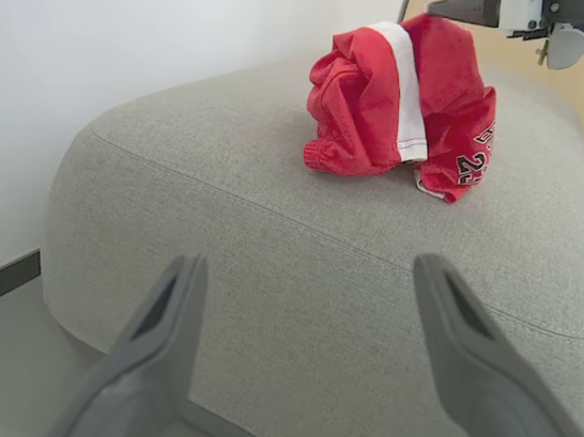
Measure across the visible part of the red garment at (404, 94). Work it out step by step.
True size ≈ 12.7 cm
Opposite edges: (386, 170), (424, 14)
Apparent size = √((424 − 386)² + (170 − 14)²) = 161 px
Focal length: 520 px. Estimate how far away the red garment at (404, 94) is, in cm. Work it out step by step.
Distance = focal length × true size ÷ apparent size = 520 × 12.7 ÷ 161 = 41.0 cm
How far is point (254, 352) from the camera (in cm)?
46.2
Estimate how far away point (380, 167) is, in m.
0.433
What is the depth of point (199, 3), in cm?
86.9
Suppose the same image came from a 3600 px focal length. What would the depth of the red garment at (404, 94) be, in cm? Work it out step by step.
Distance = focal length × true size ÷ apparent size = 3600 × 12.7 ÷ 161 = 284.0 cm
